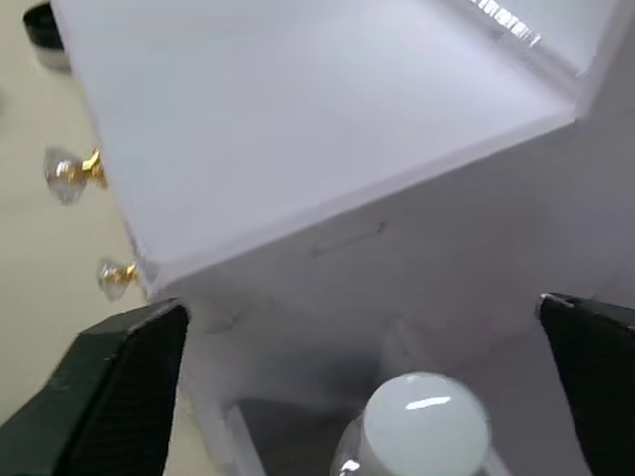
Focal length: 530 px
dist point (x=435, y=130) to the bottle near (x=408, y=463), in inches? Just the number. 3
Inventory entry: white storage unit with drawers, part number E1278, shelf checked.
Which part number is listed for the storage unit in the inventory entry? Part number E1278
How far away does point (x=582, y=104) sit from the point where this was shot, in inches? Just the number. 5
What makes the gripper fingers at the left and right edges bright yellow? They aren't yellow; they're black.
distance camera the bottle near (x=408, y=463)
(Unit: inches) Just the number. 3
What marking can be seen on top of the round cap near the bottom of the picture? A bright streak of reflected light runs across it.
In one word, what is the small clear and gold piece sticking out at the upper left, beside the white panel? Knob
